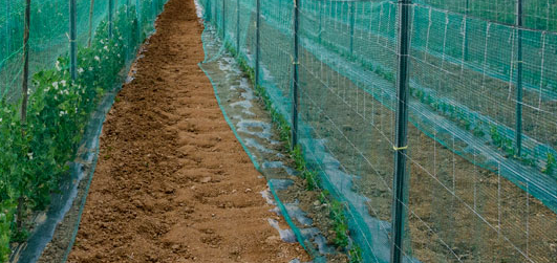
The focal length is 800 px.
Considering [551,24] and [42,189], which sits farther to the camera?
[551,24]

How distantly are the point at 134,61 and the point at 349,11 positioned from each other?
5890 mm

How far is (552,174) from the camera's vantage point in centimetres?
657

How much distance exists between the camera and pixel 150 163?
7438mm

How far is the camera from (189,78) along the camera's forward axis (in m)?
12.9

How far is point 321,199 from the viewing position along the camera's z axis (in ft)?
20.5

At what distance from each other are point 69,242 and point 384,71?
12.6 ft

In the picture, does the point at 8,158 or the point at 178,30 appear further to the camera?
the point at 178,30

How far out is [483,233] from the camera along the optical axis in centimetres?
487

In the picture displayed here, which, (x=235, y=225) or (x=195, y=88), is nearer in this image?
(x=235, y=225)

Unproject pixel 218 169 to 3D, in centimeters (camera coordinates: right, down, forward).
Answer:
(-55, 35, 732)

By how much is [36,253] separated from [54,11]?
5.53m

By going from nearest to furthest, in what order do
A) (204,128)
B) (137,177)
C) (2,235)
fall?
(2,235)
(137,177)
(204,128)

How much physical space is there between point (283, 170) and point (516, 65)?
213 cm

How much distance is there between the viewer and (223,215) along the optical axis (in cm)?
606

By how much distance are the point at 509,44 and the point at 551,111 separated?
26.8 inches

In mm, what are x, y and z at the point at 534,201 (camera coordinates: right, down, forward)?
(1839, 511, 5907)

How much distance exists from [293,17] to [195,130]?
2.21 m

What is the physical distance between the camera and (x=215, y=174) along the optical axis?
7.15 meters

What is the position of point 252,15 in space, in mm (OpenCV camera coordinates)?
(-452, -1962, 13586)

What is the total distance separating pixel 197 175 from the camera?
7.12 metres

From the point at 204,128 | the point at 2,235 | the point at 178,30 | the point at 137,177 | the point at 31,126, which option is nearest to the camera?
the point at 2,235

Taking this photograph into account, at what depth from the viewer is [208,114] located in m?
9.83
